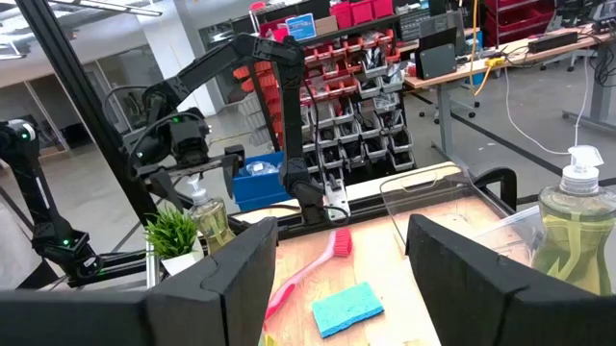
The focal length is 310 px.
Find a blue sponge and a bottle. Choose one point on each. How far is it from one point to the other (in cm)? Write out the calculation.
Blue sponge: pixel (353, 304), depth ~ 49.2 cm
Bottle: pixel (208, 210), depth ~ 53.0 cm
Gap in the image plane ~ 28.3 cm
Depth gap = 53.0 - 49.2 = 3.8 cm
Distance = sqrt(gap in the image plane**2 + depth gap**2) = sqrt(28.3**2 + 3.8**2) = 28.6 cm
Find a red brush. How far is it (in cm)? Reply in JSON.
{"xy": [339, 248], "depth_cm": 61.9}
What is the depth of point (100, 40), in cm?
499.6
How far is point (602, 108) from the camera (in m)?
2.47
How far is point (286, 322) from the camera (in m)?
0.51
